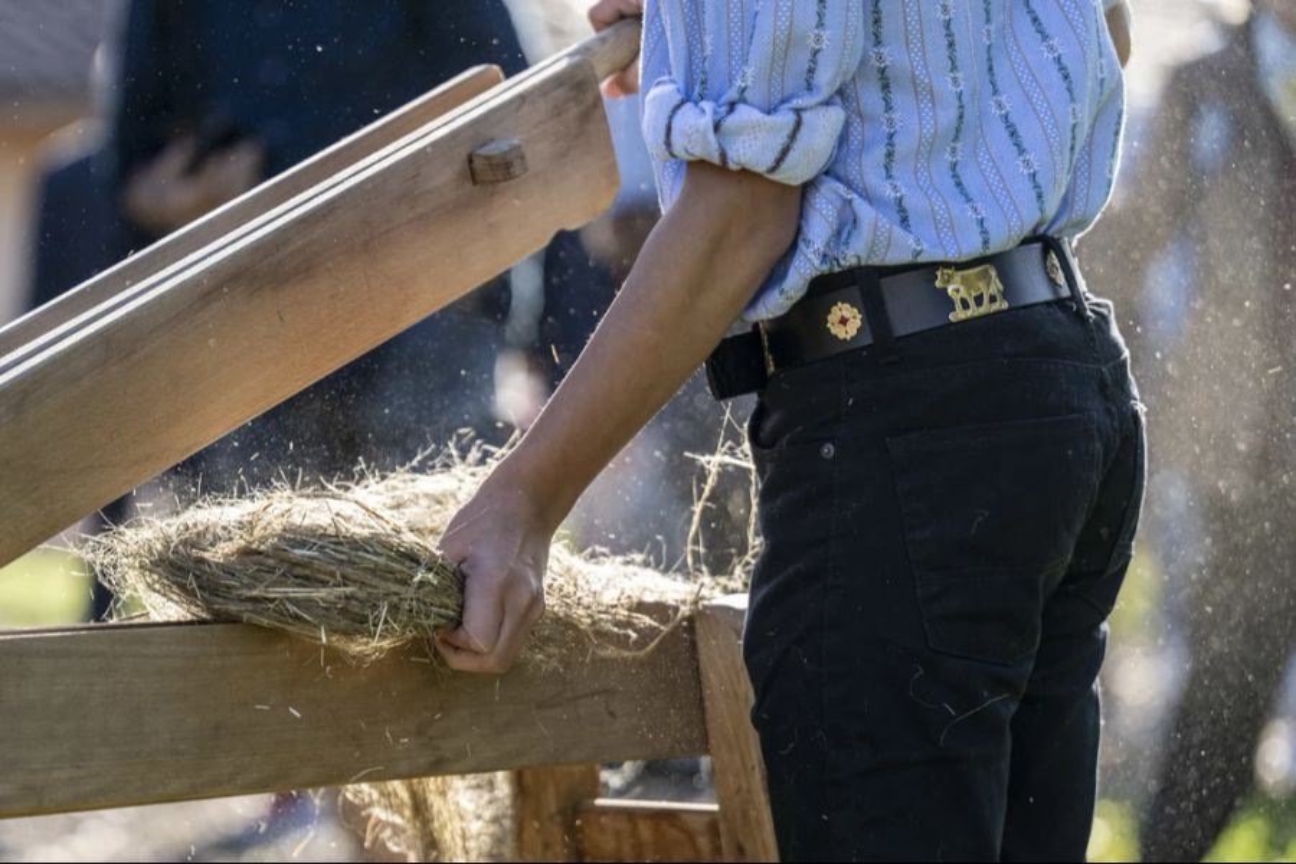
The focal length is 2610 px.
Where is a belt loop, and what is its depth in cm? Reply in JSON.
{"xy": [877, 314], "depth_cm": 174.6}
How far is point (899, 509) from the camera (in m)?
1.722
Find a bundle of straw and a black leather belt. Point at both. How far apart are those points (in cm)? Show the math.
Bundle of straw: at (365, 570), depth: about 177.0 cm
Black leather belt: at (892, 310), depth: about 175.3 cm
Offset in the image plane: about 39.6 cm
Depth offset = 177.0 - 175.3 = 1.7 cm
Total distance = sqrt(offset in the image plane^2 + depth offset^2) = sqrt(39.6^2 + 1.7^2) = 39.6 cm
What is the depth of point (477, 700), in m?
1.970
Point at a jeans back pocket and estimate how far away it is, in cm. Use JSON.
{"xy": [994, 526], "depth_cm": 172.9}
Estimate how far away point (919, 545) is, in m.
1.718
